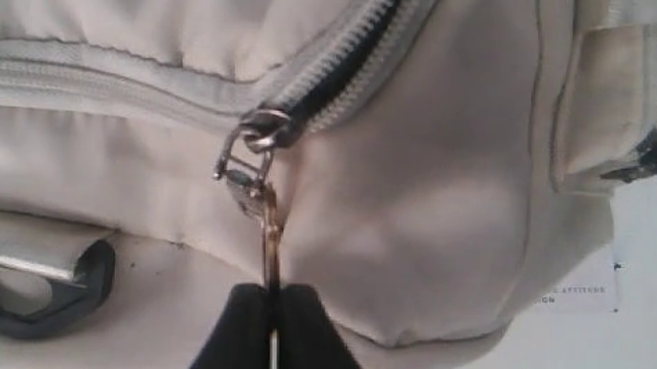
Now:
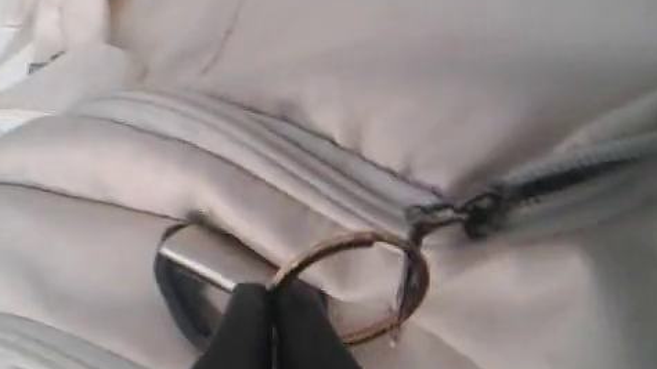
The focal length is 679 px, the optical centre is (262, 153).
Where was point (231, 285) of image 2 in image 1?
[1, 252]
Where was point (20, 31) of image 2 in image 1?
out of view
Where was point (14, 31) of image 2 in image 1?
out of view
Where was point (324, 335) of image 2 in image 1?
on the gripper
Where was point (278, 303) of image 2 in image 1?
on the gripper
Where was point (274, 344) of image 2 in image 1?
on the gripper
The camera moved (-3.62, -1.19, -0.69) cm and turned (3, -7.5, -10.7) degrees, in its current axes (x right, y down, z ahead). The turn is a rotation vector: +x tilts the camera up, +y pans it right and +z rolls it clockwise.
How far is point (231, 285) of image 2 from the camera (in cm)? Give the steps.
In image 1: (1, 252)
Lens distortion: small
Without the rotation = (1, 252) rotated by (-3, 7.5, 10.7) degrees = (80, 243)
Disparity in x = 80 − 231 = -151 px
Pixels from centre = 80 − 262 = -182 px
Depth = (focal length × move right − pixels from centre × move ahead) ÷ disparity = (679 × (-3.62) − (-182) × (-0.69)) ÷ (-151) = (-2457.98 − 125.58) ÷ (-151) = -2583.56 ÷ (-151) = 17.1 cm
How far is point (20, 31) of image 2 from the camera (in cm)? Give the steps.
In image 1: out of view, so can't triangulate
Depth ≈ 44.5 cm
